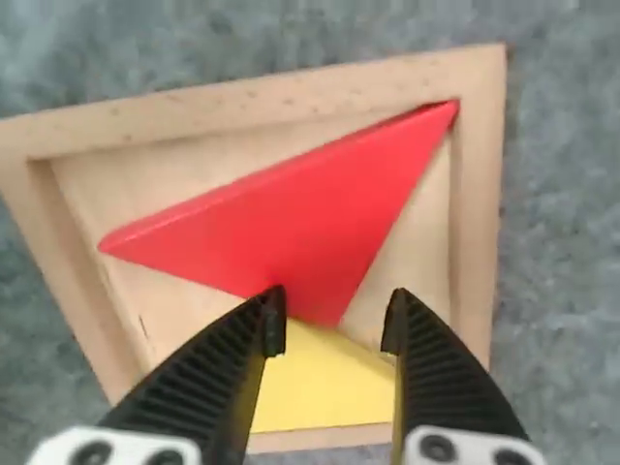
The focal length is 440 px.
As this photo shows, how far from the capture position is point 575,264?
14.1 cm

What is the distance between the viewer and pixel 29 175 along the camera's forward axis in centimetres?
12.7

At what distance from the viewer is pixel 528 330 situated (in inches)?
5.98

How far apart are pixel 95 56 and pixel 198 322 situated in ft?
0.288

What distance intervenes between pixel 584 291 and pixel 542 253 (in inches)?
0.87

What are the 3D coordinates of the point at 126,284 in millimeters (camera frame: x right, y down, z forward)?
(-59, 19, 147)

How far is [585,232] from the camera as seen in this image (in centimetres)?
13.6

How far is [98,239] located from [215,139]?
2.02 inches

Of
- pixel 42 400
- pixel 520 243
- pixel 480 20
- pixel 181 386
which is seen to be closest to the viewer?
pixel 181 386

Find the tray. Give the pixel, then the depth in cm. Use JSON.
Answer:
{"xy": [243, 96], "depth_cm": 11.6}

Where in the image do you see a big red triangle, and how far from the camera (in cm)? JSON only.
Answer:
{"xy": [300, 232], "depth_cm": 13.4}

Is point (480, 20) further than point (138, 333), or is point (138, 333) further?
point (138, 333)

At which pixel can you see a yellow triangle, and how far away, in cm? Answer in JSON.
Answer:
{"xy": [320, 383], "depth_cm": 16.2}

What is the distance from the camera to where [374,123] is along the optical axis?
0.123 m

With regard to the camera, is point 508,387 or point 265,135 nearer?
point 265,135

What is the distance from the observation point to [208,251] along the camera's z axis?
13.6 centimetres

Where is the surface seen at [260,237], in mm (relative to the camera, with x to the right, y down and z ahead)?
(-14, 3, 134)

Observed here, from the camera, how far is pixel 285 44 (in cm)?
11.4

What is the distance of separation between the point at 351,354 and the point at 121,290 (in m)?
0.082

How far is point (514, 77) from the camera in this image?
11.6 cm
